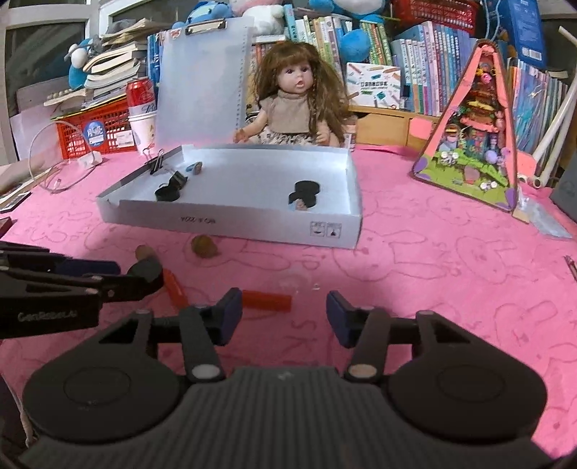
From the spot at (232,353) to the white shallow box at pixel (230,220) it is 127 mm.
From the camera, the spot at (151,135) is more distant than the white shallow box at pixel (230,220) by 292 mm.
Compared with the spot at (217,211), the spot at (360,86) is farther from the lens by 252 mm.
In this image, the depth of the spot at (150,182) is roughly 368 mm.
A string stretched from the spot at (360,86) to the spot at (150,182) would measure 446 mm.
